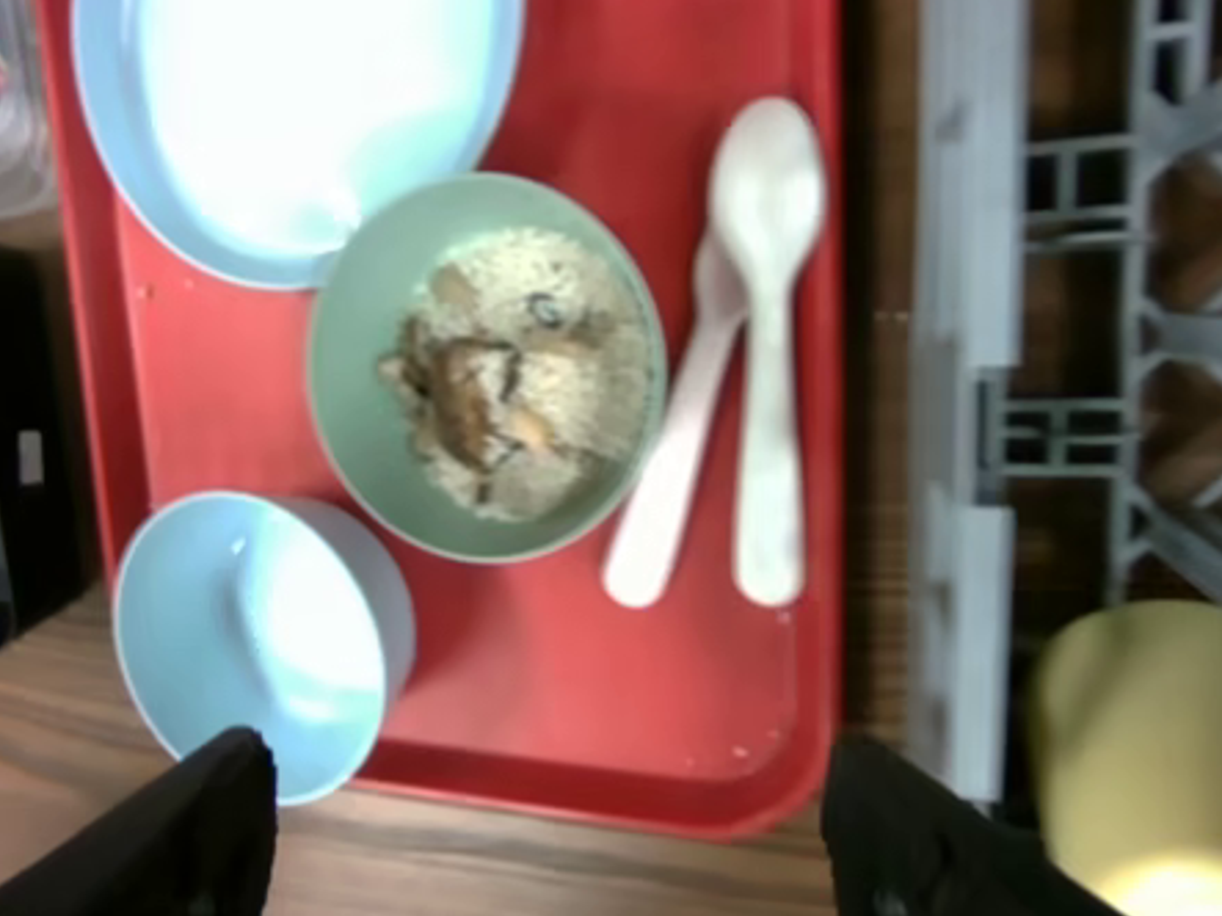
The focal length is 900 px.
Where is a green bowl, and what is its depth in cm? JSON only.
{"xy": [464, 208], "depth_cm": 28.8}
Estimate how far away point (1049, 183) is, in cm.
24.9
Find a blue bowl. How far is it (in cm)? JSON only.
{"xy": [293, 75], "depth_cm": 33.2}
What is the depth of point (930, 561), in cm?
23.7
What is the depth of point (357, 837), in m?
0.381
